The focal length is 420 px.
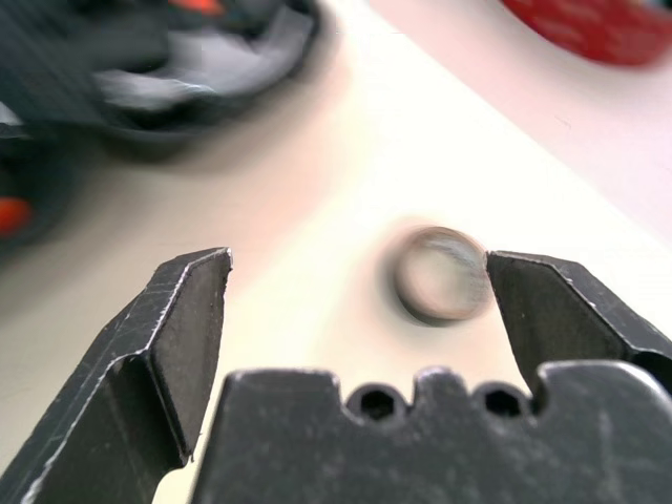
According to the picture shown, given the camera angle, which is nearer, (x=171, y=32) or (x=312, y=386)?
(x=312, y=386)

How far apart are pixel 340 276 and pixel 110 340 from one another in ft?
0.459

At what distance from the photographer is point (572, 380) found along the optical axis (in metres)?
0.051

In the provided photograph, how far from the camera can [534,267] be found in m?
0.082

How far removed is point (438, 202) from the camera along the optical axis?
0.748 ft

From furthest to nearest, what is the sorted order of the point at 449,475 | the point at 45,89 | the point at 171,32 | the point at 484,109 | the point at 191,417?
the point at 484,109 > the point at 171,32 > the point at 45,89 > the point at 191,417 > the point at 449,475

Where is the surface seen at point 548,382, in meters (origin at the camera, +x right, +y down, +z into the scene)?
(0.027, 0.017, 0.052)

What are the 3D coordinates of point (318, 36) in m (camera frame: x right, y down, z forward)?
(-0.008, -0.121, 0.236)

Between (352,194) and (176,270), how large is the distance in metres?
0.147

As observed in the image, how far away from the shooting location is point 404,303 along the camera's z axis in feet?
0.647

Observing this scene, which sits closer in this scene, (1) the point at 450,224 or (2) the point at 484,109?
(1) the point at 450,224

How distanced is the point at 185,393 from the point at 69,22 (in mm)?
194

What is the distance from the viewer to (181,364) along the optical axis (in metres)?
0.068

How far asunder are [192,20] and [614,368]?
8.79 inches

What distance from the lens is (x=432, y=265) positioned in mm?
205

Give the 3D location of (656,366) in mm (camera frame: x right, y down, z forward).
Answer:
(48, 17, 61)

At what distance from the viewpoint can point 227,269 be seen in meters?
0.101

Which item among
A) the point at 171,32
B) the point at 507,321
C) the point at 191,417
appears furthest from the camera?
the point at 171,32

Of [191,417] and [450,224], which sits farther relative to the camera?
[450,224]

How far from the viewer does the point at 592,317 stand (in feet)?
0.219

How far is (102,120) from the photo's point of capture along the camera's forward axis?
0.172 meters

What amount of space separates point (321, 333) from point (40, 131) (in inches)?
5.51
